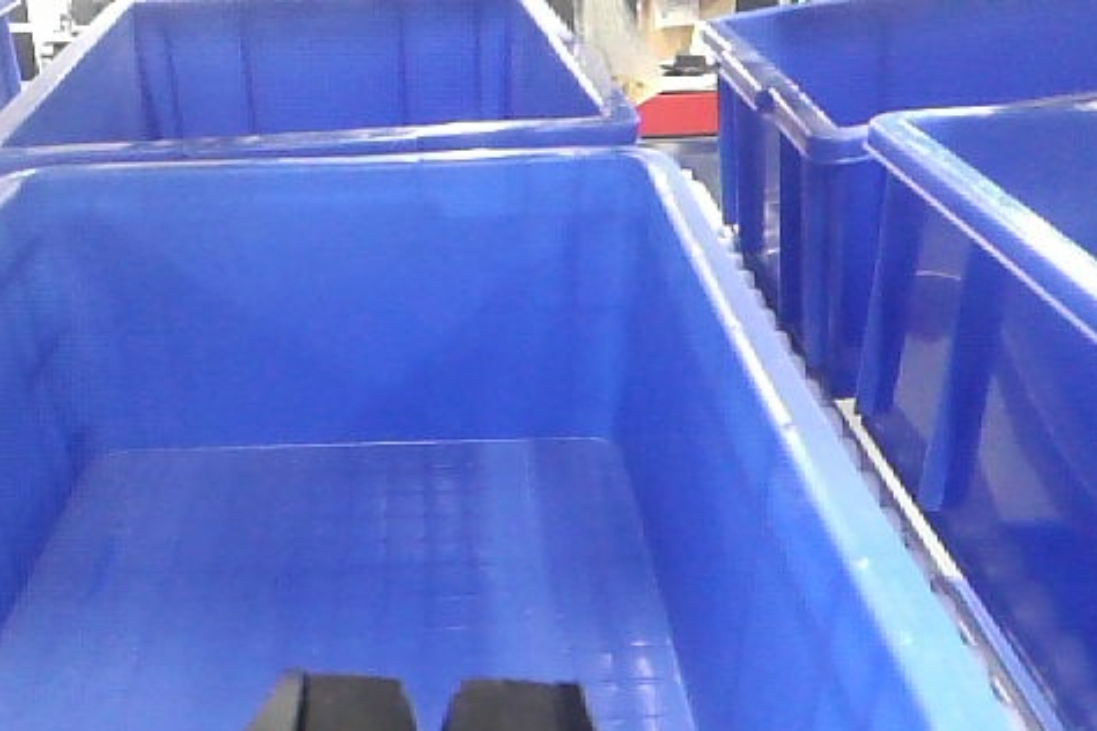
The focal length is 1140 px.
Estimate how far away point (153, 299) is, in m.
0.581
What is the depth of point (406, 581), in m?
0.523
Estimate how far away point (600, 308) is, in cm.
57.9
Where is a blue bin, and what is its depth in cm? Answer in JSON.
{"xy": [170, 79], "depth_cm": 100.9}
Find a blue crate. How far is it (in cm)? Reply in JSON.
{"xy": [179, 433], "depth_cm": 61.9}
